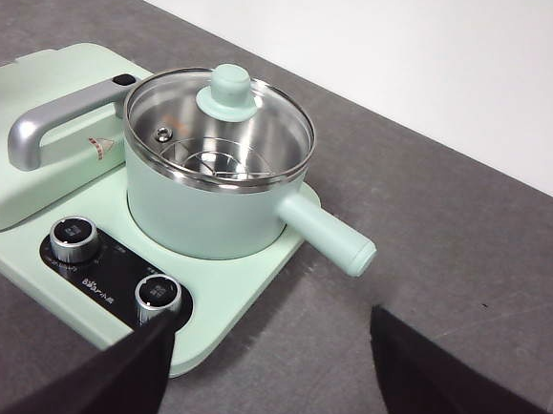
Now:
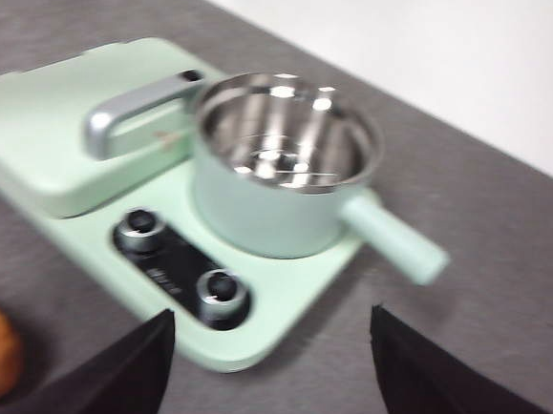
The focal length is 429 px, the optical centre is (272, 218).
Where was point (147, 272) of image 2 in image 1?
[79, 283]
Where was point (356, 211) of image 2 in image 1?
[292, 208]
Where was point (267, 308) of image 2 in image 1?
[207, 310]
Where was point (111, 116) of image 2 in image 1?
[35, 125]
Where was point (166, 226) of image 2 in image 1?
[99, 235]
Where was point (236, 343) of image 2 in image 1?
[176, 347]
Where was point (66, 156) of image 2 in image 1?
out of view
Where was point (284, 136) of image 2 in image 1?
[220, 137]
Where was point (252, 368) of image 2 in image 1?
[194, 371]
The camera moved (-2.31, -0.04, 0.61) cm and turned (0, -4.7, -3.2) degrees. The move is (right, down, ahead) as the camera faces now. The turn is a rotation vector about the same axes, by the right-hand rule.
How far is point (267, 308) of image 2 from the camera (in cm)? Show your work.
In image 1: (207, 310)
Lens distortion: small
With the camera's turn undone = (207, 310) rotated by (0, 4.7, 3.2) degrees = (238, 306)
Parallax in x = 238 - 267 = -29 px
Pixels from centre = 238 - 272 = -34 px
Depth = (focal length · move right - pixels from centre · move ahead) / parallax = (429 · (-2.31) - (-34) · 0.61) / (-29) = (-990.99 - (-20.74)) / (-29) = -970.25 / (-29) = 33.5 cm
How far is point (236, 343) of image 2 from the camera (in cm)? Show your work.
In image 1: (176, 347)
Lens distortion: small
With the camera's turn undone = (176, 347) rotated by (0, 4.7, 3.2) degrees = (205, 341)
Parallax in x = 205 - 236 = -31 px
Pixels from centre = 205 - 272 = -67 px
Depth = (focal length · move right - pixels from centre · move ahead) / parallax = (429 · (-2.31) - (-67) · 0.61) / (-31) = (-990.99 - (-40.87)) / (-31) = -950.12 / (-31) = 30.6 cm
